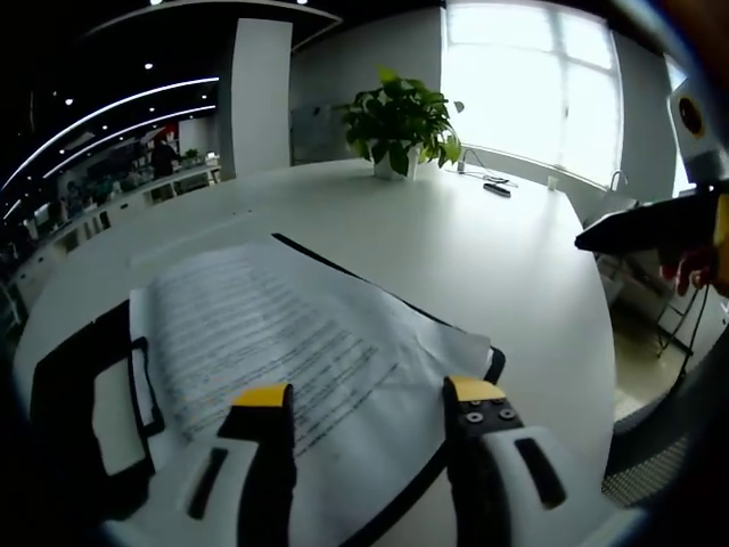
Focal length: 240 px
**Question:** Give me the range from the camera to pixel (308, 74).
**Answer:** approx. 259.0 cm

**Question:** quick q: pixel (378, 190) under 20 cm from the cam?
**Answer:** no

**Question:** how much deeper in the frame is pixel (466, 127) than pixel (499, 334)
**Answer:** approx. 161.9 cm

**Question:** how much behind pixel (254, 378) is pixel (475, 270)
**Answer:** approx. 13.0 cm

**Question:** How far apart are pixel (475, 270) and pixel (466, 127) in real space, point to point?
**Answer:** approx. 219.4 cm

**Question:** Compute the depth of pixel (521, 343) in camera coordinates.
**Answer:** approx. 15.9 cm

